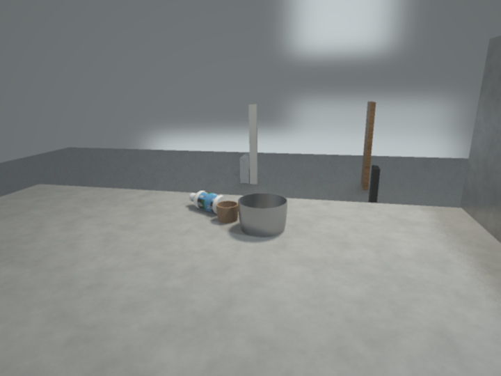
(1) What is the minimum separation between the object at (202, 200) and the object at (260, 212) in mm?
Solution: 105 mm
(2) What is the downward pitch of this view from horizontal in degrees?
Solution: 16°
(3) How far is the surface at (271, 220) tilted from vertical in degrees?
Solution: 3°
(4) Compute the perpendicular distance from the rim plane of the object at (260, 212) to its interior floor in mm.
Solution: 86 mm
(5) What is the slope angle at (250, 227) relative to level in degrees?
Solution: 84°
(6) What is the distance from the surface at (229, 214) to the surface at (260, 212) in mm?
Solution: 151 mm
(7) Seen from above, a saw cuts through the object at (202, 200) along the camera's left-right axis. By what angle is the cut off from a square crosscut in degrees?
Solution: 51°
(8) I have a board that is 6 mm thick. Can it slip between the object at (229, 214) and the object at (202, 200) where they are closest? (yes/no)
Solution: Yes
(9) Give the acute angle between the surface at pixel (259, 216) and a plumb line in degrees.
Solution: 2°
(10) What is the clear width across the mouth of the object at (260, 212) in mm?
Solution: 142 mm
